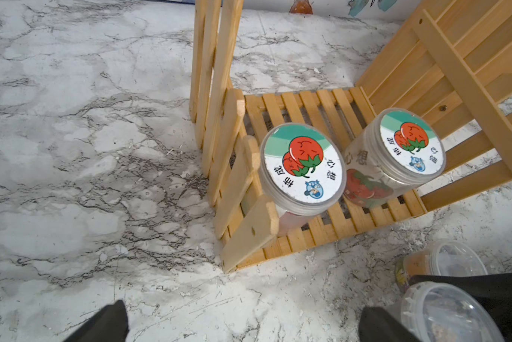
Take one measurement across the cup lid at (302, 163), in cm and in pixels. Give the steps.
True size ≈ 7.7 cm
Edge pixels: (299, 123), (306, 205)
Apparent size = sqrt((306 - 299)^2 + (205 - 123)^2) = 82 px
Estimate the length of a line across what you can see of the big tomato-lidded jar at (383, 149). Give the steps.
True size ≈ 7.9 cm
Edge pixels: (370, 123), (404, 193)
Apparent size = sqrt((404 - 370)^2 + (193 - 123)^2) = 78 px
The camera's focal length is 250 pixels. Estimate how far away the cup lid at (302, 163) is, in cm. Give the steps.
Depth = focal length * true size / apparent size = 250 * 7.7 / 82 = 23.5 cm
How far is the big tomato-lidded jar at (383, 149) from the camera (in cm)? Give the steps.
Depth = focal length * true size / apparent size = 250 * 7.9 / 78 = 25.3 cm
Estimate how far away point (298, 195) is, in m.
0.208
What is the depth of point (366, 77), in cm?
41.0
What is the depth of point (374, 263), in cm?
31.9
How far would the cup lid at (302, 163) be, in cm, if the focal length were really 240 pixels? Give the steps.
Depth = focal length * true size / apparent size = 240 * 7.7 / 82 = 22.5 cm
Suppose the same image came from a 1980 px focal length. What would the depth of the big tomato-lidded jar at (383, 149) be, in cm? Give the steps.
Depth = focal length * true size / apparent size = 1980 * 7.9 / 78 = 200.5 cm
